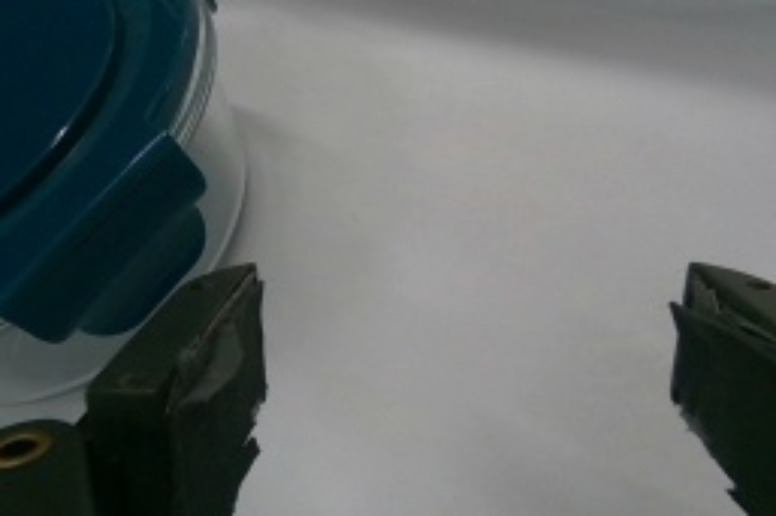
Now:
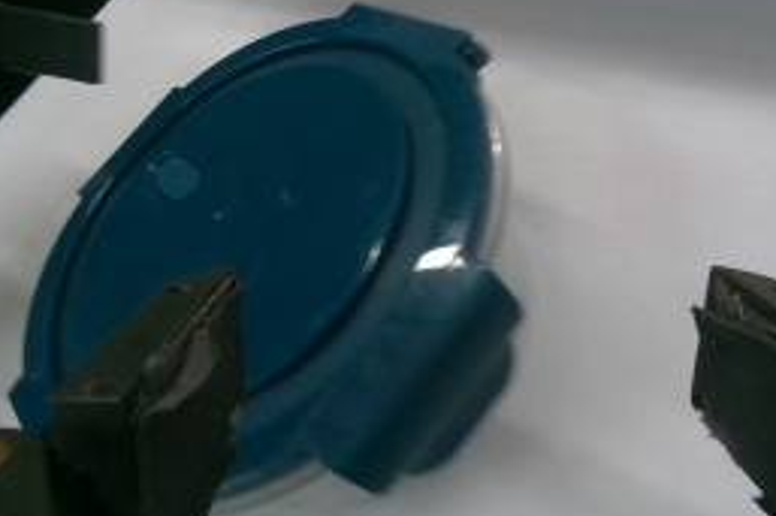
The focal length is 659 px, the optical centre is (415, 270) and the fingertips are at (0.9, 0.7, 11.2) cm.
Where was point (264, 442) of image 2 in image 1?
out of view
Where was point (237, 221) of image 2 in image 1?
out of view
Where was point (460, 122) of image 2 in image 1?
[170, 21]
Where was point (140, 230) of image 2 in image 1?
out of view
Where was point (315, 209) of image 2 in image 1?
[15, 92]
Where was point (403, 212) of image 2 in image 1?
[98, 97]
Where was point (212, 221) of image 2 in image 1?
out of view
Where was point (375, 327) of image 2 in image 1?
[55, 193]
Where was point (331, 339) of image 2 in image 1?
[13, 206]
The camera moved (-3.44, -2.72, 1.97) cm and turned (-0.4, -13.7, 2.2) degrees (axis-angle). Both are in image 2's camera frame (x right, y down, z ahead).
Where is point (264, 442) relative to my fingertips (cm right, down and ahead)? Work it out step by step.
Match in image 1: out of view, so can't triangulate
Depth by eye ≈ 13.3 cm
Right of the camera = (x − centre x) × depth ÷ focal length = (264 − 415) × 13.3 ÷ 659 = -3.0 cm
Down from the camera = (y − centre y) × depth ÷ focal length = (442 − 270) × 13.3 ÷ 659 = 3.5 cm
Offset = (right, down, depth) − fingertips = (-3.0, 3.5, 13.3) − (0.9, 0.7, 11.2) = (-3.9, 2.8, 2.1) cm
If I closed now, would that point be between the fingertips? no
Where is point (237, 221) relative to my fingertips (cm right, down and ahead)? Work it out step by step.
Match in image 1: out of view, so can't triangulate
Depth by eye ≈ 17.0 cm
Right of the camera = (x − centre x) × depth ÷ focal length = (237 − 415) × 17.0 ÷ 659 = -4.6 cm
Down from the camera = (y − centre y) × depth ÷ focal length = (221 − 270) × 17.0 ÷ 659 = -1.3 cm
Offset = (right, down, depth) − fingertips = (-4.6, -1.3, 17.0) − (0.9, 0.7, 11.2) = (-5.5, -2.0, 5.8) cm
If I closed now, would that point be between the fingertips? no
